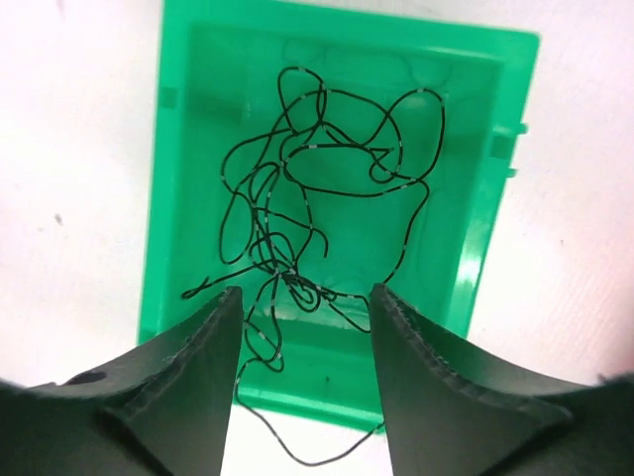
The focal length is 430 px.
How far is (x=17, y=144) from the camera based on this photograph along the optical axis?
9.08 inches

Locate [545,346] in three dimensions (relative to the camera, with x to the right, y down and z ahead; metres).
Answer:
(0.123, 0.058, 0.230)

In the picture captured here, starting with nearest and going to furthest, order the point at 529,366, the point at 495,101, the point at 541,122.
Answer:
the point at 495,101 → the point at 541,122 → the point at 529,366

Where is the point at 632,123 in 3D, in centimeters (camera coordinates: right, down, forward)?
(15.0, -5.5, 20.5)

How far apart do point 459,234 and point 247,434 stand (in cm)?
18.6

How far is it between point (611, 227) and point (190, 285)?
206mm

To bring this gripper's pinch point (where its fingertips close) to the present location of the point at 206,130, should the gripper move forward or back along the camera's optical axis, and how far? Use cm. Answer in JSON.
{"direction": "forward", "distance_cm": 2.6}

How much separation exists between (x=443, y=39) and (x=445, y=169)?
0.084m

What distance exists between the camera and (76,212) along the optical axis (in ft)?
0.774

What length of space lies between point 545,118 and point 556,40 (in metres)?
0.035

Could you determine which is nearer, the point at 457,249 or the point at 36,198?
the point at 457,249

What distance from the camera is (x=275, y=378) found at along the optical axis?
210 mm

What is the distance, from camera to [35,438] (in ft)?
0.139

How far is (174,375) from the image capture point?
0.247ft

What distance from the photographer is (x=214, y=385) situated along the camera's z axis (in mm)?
104

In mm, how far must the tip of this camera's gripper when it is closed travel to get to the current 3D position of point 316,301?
83

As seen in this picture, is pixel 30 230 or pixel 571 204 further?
pixel 30 230

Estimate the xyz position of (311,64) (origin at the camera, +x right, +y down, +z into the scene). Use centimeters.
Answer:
(-0.3, -8.0, 19.8)

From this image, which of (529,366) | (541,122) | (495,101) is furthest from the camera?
(529,366)

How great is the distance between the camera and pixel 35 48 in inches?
8.63

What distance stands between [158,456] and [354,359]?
0.556 ft

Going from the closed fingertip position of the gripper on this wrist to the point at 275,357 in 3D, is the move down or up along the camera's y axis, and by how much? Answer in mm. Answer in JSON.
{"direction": "down", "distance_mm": 43}

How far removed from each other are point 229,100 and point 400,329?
13.5cm

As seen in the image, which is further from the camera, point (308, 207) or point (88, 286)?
point (88, 286)

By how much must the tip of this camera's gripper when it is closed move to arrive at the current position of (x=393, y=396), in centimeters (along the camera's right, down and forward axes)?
(2.4, 2.2, -3.9)

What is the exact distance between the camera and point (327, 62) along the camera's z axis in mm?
197

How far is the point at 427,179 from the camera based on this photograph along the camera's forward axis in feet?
0.699
